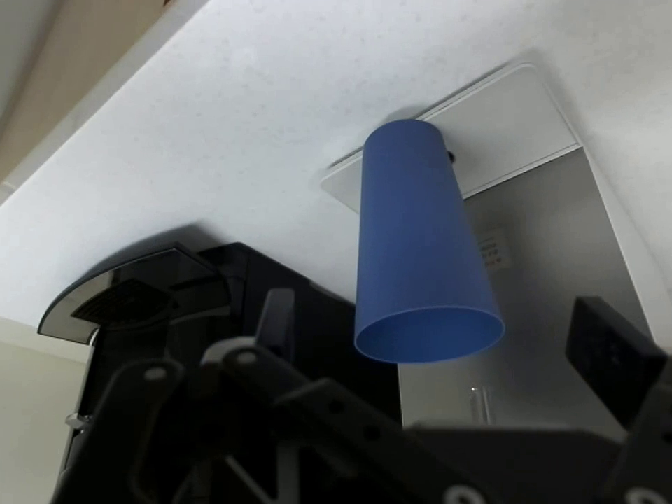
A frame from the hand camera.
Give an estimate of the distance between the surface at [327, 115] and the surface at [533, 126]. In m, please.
0.146

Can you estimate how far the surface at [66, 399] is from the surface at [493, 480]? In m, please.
0.999

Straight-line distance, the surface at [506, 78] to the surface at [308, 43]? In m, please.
0.127

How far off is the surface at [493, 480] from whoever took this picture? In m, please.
0.083

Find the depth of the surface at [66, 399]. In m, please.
0.915

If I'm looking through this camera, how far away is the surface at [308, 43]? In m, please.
0.325

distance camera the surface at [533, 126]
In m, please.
0.361

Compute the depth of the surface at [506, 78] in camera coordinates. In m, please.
0.325

